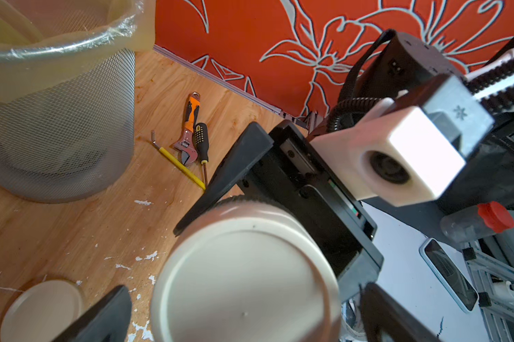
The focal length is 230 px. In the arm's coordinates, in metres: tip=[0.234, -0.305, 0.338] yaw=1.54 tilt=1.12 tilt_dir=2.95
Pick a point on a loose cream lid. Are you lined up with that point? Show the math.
Loose cream lid: at (41, 318)
Going straight down, the gripper lands at: (243, 295)
Error right in the picture ≈ -0.168 m
Error up in the picture ≈ 0.010 m, after correcting for the viewing angle (in raw pixels, the point is below the landing spot)
Picture right, in the arm's axes = (cos(yaw), sin(yaw)) = (cos(1.54), sin(1.54)) = (0.031, 1.000)
Picture up, in the arm's axes = (-sin(yaw), cos(yaw)) = (-1.000, 0.031)
Move = error right × picture right + error up × picture up = -0.168 × (0.031, 1.000) + 0.010 × (-1.000, 0.031) = (-0.015, -0.168) m
Target = tip + move = (0.234, -0.305) + (-0.015, -0.168) = (0.219, -0.473) m
Length of the move = √((-0.015)² + (-0.168)²) = 0.169 m
Lined up (within 0.02 m)? 0.169 ≥ 0.02, so no
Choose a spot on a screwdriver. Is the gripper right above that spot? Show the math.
Screwdriver: at (202, 144)
Going straight down, the gripper lands at: (243, 295)
Error right in the picture ≈ 0.003 m
Error up in the picture ≈ 0.313 m
Picture right, in the arm's axes = (cos(yaw), sin(yaw)) = (cos(1.54), sin(1.54)) = (0.031, 1.000)
Picture up, in the arm's axes = (-sin(yaw), cos(yaw)) = (-1.000, 0.031)
Move = error right × picture right + error up × picture up = 0.003 × (0.031, 1.000) + 0.313 × (-1.000, 0.031) = (-0.313, 0.013) m
Target = tip + move = (0.234, -0.305) + (-0.313, 0.013) = (-0.079, -0.292) m
Length of the move = √((-0.313)² + 0.013²) = 0.313 m
Lined up (within 0.02 m)? 0.313 ≥ 0.02, so no
